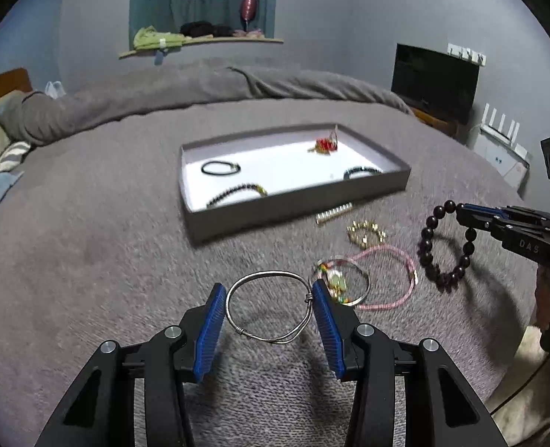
How far back from the surface at (209, 315) is the surface at (418, 220) along the optical axis? Use centimeters.
15.4 cm
Give me the depth of the surface at (280, 404). Use centimeters.
10.2 cm
I'd like the distance from the camera to the surface at (278, 105). Use centimeters.
64.5 cm
I want to know how far the surface at (328, 409) is from the camera. Use centimeters.
9.9 cm
